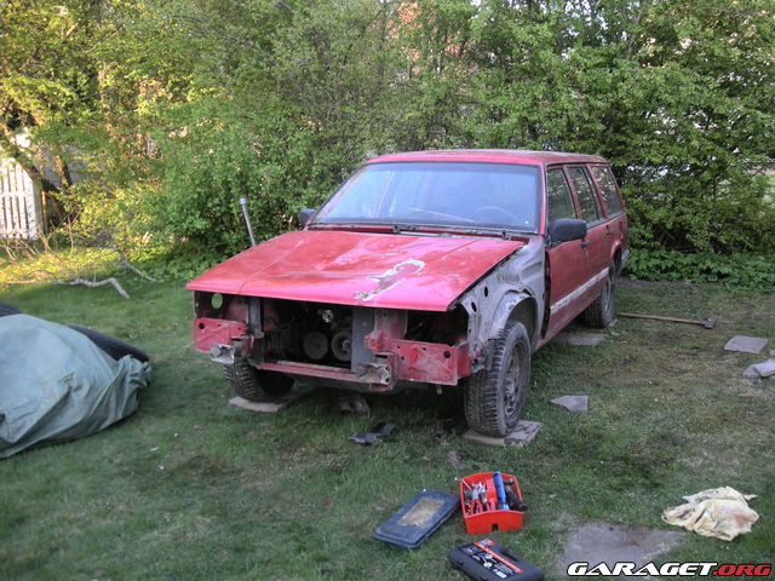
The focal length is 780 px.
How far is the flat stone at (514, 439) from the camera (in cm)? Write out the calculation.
Opposite edges: (463, 438), (542, 424)
Physical size ≈ 43.0 cm
Size in the image = √((542 − 463)² + (438 − 424)²) = 80 px
Distance from the camera = focal length × physical size / size in the image = 780 × 43.0 / 80 = 419.2 cm
